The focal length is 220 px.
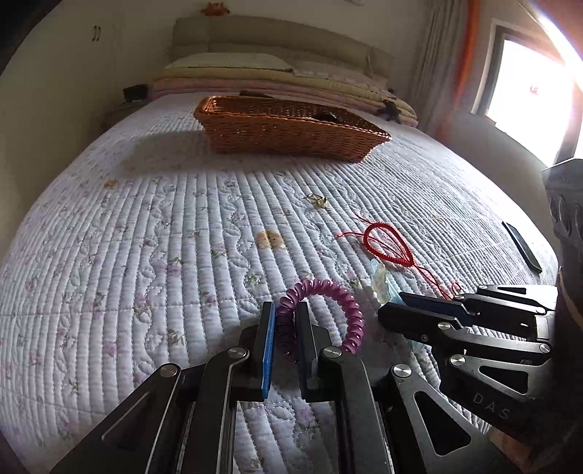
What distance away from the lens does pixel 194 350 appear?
104 millimetres

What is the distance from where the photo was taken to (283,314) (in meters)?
0.12

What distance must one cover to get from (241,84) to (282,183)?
1.06 meters

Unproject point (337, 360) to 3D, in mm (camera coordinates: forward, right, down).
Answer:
(73, 18, 40)

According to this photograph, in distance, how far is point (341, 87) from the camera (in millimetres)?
1066

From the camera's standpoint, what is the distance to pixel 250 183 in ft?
0.76

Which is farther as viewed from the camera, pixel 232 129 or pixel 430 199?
pixel 430 199

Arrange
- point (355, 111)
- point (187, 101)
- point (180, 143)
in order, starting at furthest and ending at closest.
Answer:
1. point (355, 111)
2. point (187, 101)
3. point (180, 143)

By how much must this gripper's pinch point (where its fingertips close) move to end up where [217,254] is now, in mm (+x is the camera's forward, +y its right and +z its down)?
(23, -49, -31)

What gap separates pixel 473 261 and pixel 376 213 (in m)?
0.14

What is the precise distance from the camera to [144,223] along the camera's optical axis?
0.535 ft

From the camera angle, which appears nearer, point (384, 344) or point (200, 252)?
point (384, 344)

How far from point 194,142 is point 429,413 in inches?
15.11

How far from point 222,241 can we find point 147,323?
8.1 centimetres

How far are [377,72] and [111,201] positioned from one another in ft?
7.37

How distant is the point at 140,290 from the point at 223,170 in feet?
0.56

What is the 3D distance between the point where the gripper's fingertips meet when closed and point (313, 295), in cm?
2.3

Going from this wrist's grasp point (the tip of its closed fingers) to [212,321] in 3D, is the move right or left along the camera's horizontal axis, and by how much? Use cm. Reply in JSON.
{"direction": "left", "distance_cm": 4.2}

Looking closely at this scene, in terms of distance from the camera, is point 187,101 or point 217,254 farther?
point 187,101

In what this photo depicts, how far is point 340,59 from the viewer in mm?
1338

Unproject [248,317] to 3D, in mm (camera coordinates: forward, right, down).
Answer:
(125, -22, 39)

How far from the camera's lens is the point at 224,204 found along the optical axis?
197 millimetres

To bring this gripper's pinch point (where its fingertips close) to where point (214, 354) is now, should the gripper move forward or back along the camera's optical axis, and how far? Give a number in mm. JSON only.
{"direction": "back", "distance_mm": 25}

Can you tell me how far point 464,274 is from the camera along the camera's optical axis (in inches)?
7.38

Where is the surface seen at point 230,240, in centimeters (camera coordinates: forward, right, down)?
(16.5, -4.2, -0.7)

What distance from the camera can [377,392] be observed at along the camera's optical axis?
6.2cm

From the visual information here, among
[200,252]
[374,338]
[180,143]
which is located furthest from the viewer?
[180,143]
